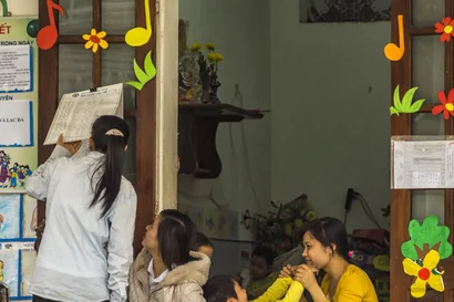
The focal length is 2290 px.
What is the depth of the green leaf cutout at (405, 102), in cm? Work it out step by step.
Endpoints: (392, 100), (425, 100)
Actual span ~ 17.0 cm
Span in pixels = 425 - 392 = 33 px
Distance from the camera = focal length * actual span / span in pixels = 2290 * 17.0 / 33 = 1179.7 cm
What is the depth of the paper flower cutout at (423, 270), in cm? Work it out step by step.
Endpoints: (430, 249), (442, 292)
Actual span ~ 22.5 cm
Span in pixels = sqrt((442 - 430)**2 + (292 - 249)**2) = 45 px
Distance from the camera = focal length * actual span / span in pixels = 2290 * 22.5 / 45 = 1145.0 cm
